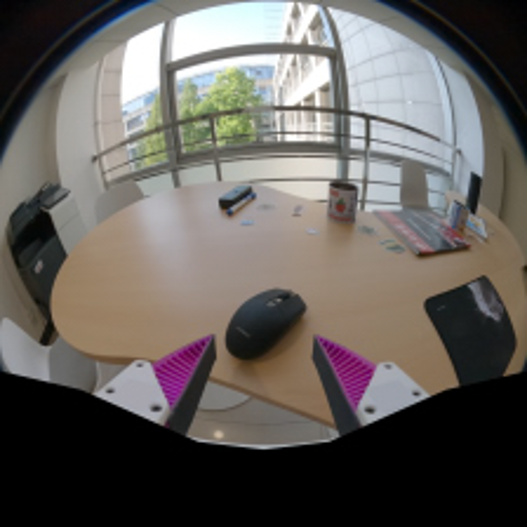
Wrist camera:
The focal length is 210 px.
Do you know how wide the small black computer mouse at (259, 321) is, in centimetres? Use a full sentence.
Measured across, the small black computer mouse at (259, 321) comes to 5.6 centimetres.
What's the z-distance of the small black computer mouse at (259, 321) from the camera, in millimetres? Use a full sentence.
The small black computer mouse at (259, 321) is at a depth of 213 millimetres.
